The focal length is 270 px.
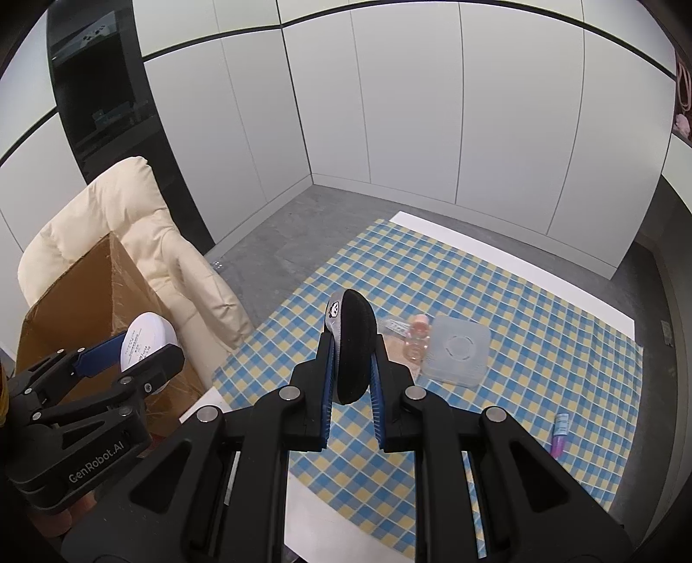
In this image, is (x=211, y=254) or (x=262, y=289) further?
(x=211, y=254)

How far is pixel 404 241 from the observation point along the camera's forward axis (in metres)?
0.469

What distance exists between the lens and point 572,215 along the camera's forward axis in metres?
0.806

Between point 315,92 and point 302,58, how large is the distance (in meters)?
0.209

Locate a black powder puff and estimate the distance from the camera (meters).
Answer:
[352, 346], 0.104 meters

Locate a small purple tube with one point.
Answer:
(559,433)

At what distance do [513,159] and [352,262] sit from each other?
0.884m

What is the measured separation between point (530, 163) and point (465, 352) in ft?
3.115

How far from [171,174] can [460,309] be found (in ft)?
3.687

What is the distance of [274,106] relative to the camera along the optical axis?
1149mm

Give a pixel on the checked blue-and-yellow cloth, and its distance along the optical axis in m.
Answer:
[541,346], 0.289 m

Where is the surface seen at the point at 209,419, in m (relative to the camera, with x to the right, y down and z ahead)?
(-0.038, 0.040, 0.058)

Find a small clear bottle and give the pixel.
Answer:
(415, 339)

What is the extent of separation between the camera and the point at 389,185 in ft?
4.334

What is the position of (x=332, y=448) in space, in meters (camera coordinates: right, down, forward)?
(-0.016, 0.194, 0.250)

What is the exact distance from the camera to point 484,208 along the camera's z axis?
3.565ft

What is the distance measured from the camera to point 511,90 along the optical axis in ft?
2.165

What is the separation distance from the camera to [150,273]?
1.737 ft

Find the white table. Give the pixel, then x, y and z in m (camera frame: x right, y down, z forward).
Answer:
(496, 256), at (0.261, -0.029, 0.415)

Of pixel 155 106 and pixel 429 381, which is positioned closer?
pixel 429 381

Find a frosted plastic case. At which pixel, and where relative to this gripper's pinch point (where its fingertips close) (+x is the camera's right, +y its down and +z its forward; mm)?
(456, 351), offset (127, 54, 154)

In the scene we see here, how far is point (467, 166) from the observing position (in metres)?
1.001

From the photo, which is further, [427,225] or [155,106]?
[155,106]
